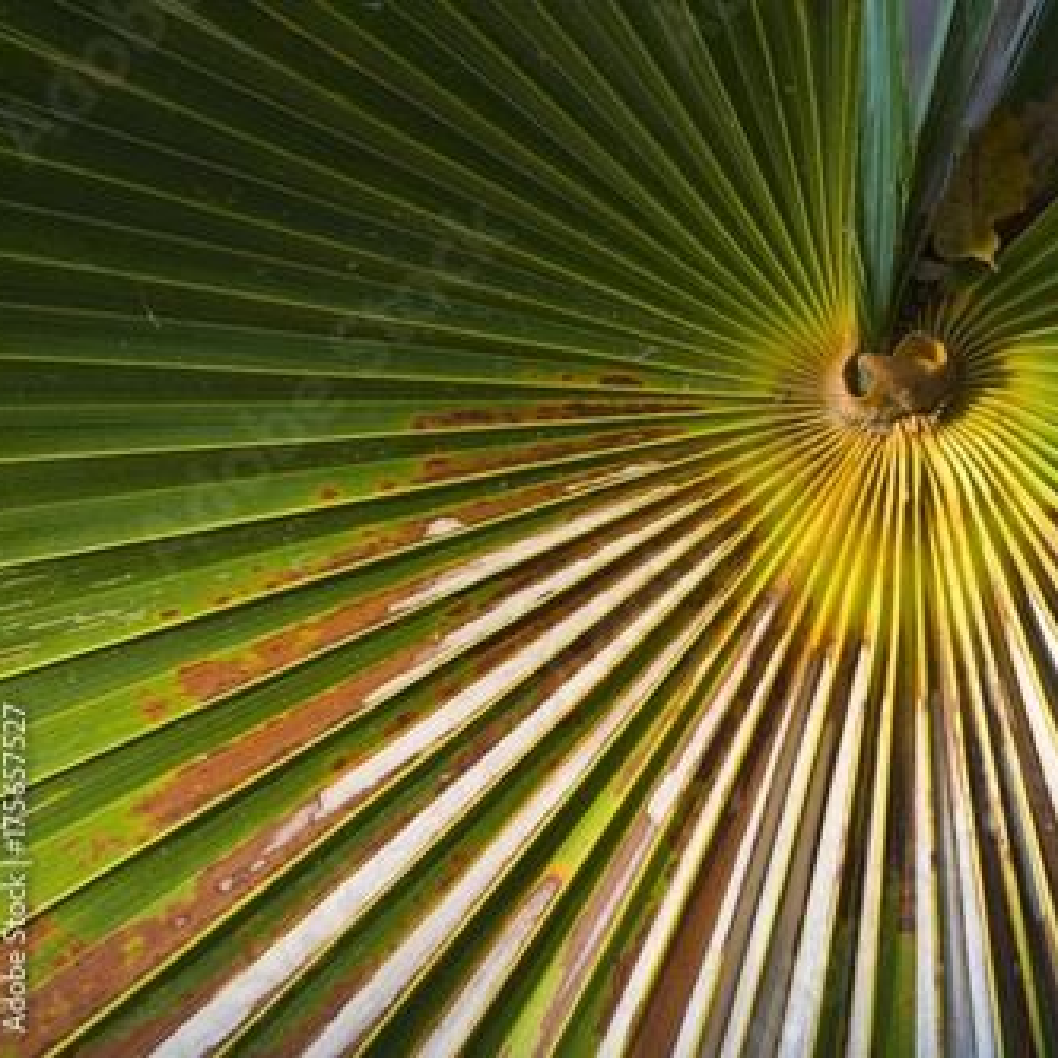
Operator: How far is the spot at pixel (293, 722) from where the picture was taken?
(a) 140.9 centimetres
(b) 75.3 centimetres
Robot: (b)
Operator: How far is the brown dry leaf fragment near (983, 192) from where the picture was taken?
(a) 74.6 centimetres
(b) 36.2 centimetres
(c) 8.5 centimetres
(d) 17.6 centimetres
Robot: (a)
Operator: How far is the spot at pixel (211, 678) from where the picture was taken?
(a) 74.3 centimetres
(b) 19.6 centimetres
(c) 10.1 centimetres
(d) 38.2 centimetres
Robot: (a)
